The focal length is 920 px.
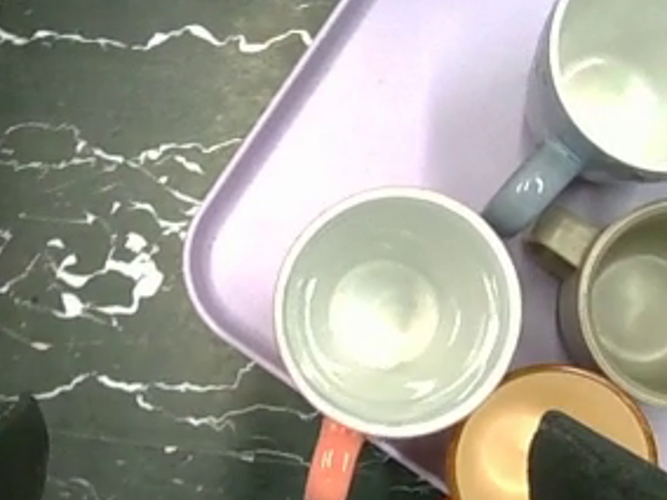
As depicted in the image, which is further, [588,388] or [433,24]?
[433,24]

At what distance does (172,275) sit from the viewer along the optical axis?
0.35 m

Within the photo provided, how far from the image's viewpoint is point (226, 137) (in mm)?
351

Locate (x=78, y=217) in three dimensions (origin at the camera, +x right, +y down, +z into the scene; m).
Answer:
(-0.097, -0.012, 0.349)

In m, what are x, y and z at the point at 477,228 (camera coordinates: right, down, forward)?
(0.039, -0.005, 0.256)

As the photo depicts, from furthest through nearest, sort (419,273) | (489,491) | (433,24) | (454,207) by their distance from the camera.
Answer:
(433,24), (419,273), (489,491), (454,207)

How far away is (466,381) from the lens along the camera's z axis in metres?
0.26

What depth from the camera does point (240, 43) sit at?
0.35 metres

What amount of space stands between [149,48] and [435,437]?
0.18m

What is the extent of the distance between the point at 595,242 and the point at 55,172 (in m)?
0.20

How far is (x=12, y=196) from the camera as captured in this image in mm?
350

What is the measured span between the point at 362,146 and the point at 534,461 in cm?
21.1

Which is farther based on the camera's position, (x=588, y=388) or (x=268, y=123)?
(x=268, y=123)

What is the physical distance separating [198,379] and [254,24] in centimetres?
13.6

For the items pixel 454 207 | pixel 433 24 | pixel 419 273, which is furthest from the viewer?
pixel 433 24

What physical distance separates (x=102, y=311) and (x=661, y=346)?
0.20m

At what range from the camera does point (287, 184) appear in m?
0.35

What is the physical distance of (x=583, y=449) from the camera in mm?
125

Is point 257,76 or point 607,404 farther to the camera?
point 257,76

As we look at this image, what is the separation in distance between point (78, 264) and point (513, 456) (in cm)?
17.5

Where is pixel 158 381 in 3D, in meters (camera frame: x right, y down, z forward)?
(-0.066, 0.050, 0.344)

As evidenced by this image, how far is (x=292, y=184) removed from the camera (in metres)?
0.35

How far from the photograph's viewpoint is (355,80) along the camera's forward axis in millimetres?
349
